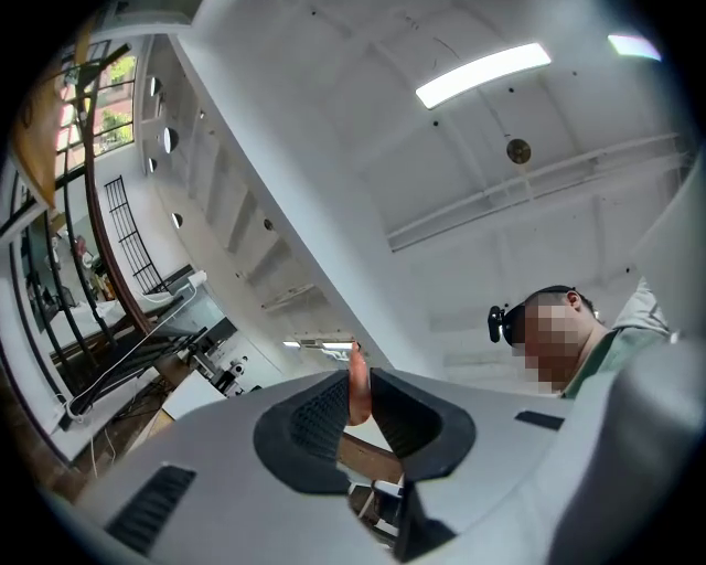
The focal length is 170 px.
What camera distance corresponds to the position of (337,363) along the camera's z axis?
515.7cm

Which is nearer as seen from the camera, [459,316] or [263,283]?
[459,316]

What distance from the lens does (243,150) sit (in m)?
0.999

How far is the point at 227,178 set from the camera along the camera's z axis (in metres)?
3.332

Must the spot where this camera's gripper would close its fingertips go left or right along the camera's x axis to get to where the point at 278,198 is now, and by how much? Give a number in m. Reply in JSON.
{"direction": "left", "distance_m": 0.640}

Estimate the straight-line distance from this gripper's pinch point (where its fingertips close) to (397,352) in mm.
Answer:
1955

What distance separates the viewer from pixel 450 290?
89.55 inches

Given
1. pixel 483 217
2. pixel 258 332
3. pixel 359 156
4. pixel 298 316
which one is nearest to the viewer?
pixel 483 217

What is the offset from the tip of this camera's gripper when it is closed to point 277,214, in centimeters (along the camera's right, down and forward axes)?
(-65.6, -63.7, 111.8)

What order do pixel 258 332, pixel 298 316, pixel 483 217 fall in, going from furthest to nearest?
pixel 258 332 → pixel 298 316 → pixel 483 217

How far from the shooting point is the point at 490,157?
4.157 feet

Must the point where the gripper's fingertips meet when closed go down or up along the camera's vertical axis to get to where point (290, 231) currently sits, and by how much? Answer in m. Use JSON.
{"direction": "up", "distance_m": 0.497}

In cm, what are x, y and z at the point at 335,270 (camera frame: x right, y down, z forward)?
(-18.5, -13.2, 147.0)

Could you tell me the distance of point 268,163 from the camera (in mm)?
1179

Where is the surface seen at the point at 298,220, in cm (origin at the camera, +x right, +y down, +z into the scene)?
(-48.4, -54.7, 129.1)

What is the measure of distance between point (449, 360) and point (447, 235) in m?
2.384

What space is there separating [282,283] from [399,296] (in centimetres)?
365.9

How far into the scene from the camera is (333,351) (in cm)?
380.5

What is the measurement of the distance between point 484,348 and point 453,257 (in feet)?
5.634

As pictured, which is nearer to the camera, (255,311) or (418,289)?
(418,289)

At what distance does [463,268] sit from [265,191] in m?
2.422

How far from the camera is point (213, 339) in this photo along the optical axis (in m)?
5.439

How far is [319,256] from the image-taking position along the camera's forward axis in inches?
53.78

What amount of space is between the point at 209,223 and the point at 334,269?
708.5 centimetres

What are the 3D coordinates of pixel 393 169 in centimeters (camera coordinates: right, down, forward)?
(47.9, -152.7, 189.5)

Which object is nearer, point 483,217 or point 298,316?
point 483,217

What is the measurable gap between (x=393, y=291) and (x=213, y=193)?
20.315 feet
